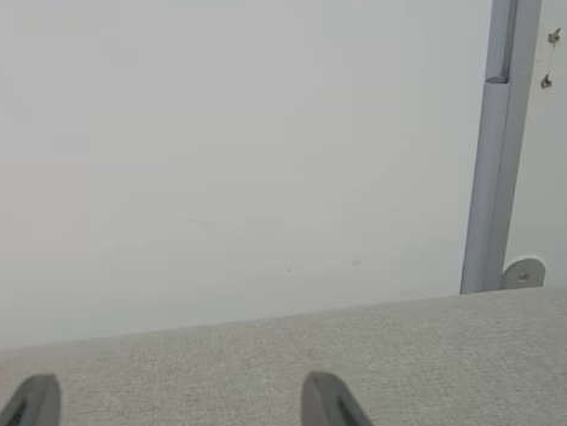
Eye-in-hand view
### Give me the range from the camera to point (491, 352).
39.1 cm or so.

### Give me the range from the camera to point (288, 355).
38.7 cm or so.

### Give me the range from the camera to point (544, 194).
66.1 cm or so.

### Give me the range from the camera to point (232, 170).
52.7 cm or so.

